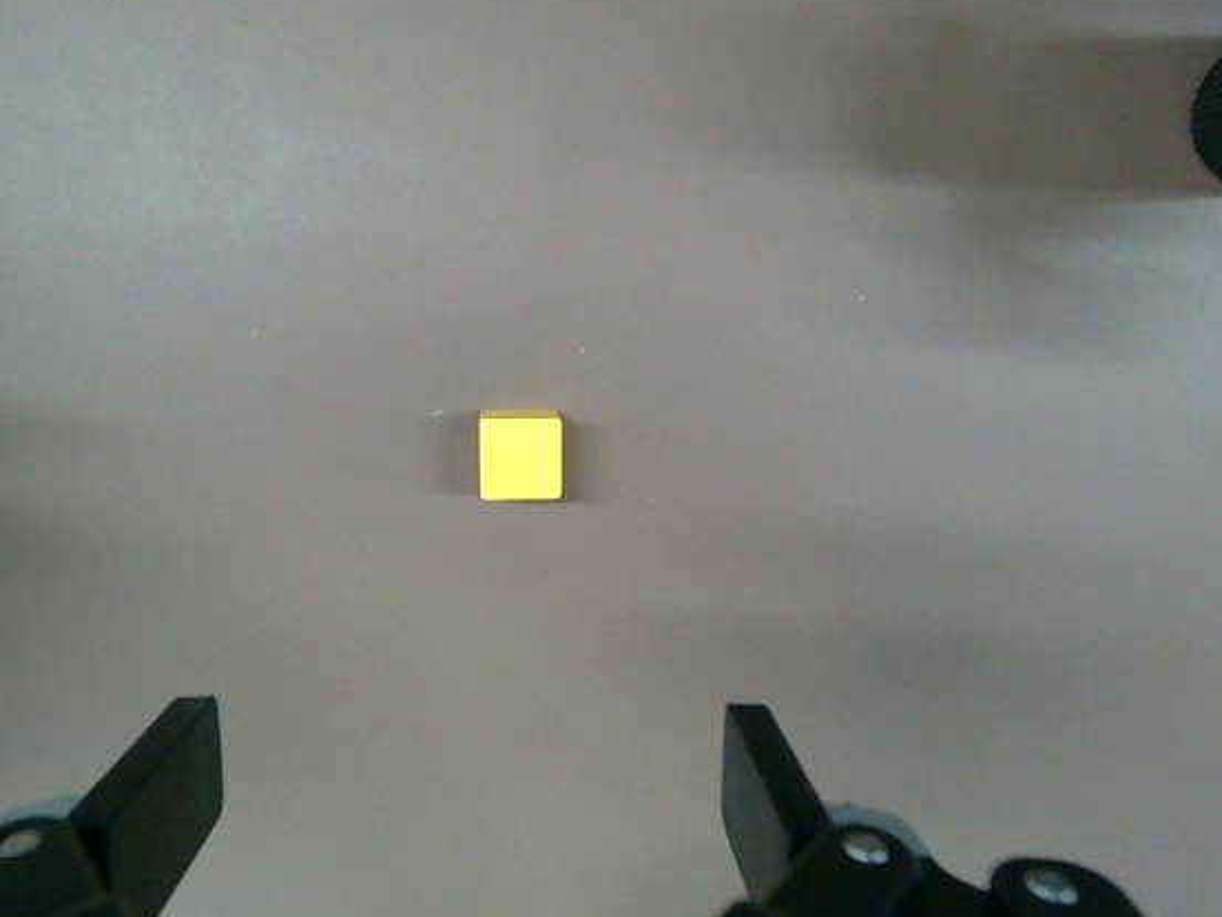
The true width of the yellow block is 4.8cm.
Seen from the camera, the yellow block lies at a depth of 51.4cm.
